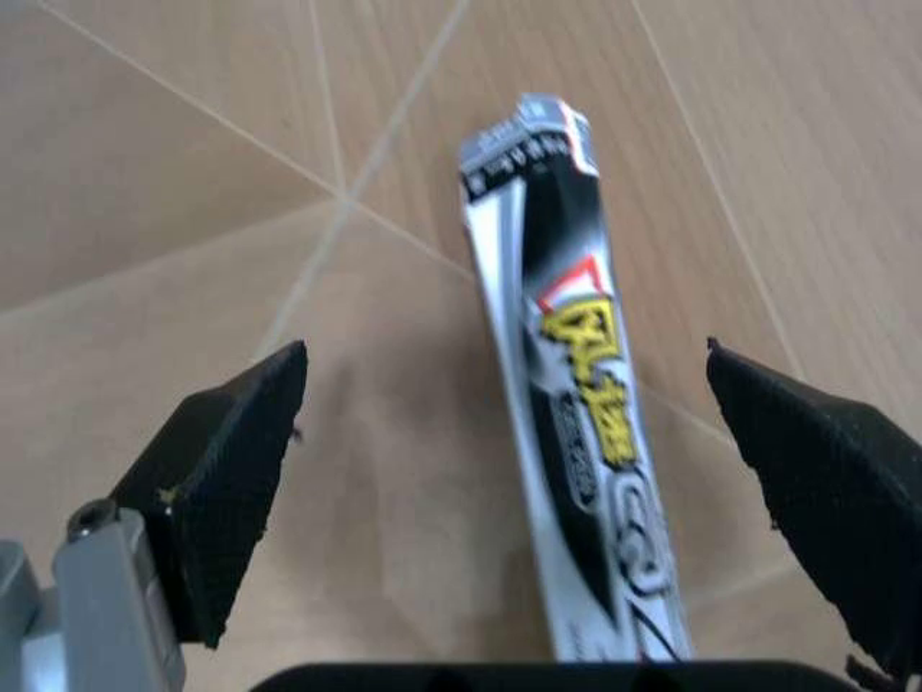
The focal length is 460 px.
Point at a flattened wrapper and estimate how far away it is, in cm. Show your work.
Pixel: (576, 391)
Edges: (507, 396), (632, 371)
Span in pixels = √((632 - 507)² + (396 - 371)²) = 127 px
Actual span ≈ 3.6 cm
Depth = focal length × actual span / span in pixels = 460 × 3.6 / 127 = 13.0 cm
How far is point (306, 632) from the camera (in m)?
0.147
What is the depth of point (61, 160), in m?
0.207
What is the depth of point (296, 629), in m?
0.148
